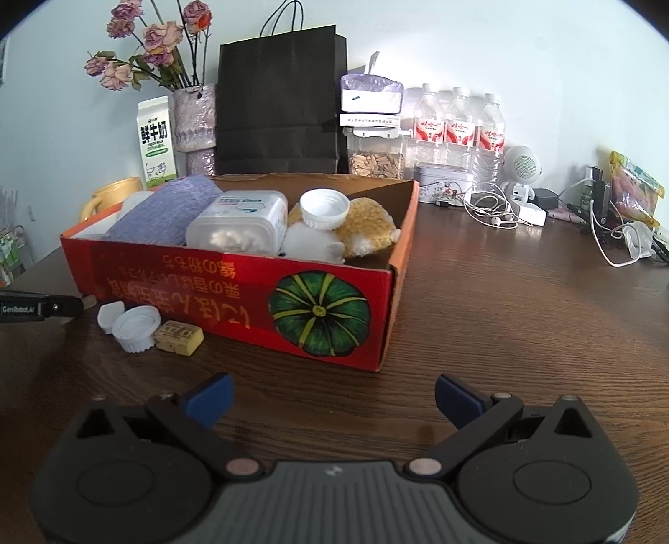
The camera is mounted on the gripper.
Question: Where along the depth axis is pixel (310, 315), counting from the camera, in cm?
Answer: 17.3

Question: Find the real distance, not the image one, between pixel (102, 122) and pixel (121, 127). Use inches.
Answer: 4.4

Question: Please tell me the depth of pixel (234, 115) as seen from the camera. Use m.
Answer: 0.516

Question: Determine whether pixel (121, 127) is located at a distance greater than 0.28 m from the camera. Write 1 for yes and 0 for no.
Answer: 1

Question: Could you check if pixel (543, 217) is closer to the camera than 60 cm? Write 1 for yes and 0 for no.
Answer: 1

